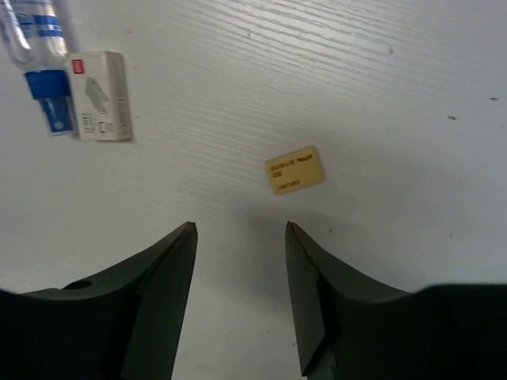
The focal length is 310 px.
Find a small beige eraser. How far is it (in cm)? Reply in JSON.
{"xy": [295, 169], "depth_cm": 19.3}
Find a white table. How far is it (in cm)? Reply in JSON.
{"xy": [380, 95], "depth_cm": 17.9}
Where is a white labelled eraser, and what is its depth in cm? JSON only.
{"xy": [99, 96], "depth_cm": 19.5}
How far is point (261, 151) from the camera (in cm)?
20.2
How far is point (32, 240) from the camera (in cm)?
26.3
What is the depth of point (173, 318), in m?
0.107
